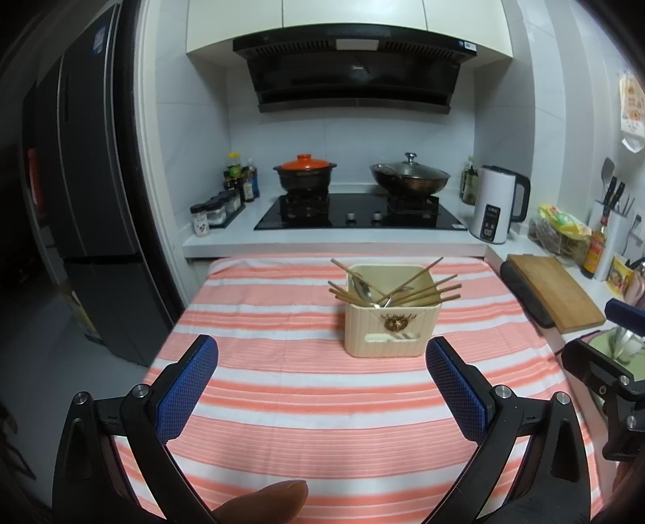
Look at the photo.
<question>The striped cloth at (x=377, y=444) is where the pot at (x=307, y=173) needs to go. Does it have to move closer to the camera or farther from the camera?</question>
<answer>Closer.</answer>
<question>To drag the striped cloth at (x=377, y=444) across to the pot at (x=307, y=173), does it go up or down in the image?</question>
<answer>Up.</answer>
<question>Would the pot at (x=307, y=173) be narrow enough to fit between fingers spread 0.28 m apart? Return a boolean.</question>
<answer>True</answer>
